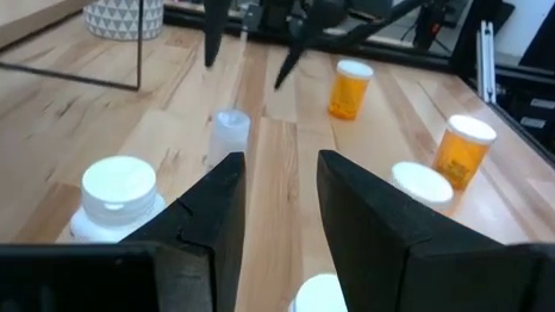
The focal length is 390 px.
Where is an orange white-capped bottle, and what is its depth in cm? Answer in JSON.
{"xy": [354, 72], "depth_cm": 47.1}
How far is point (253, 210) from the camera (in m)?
0.328
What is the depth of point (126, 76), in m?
0.514
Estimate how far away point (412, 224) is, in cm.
6.4
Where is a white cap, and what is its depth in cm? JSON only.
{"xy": [417, 180], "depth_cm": 28.0}
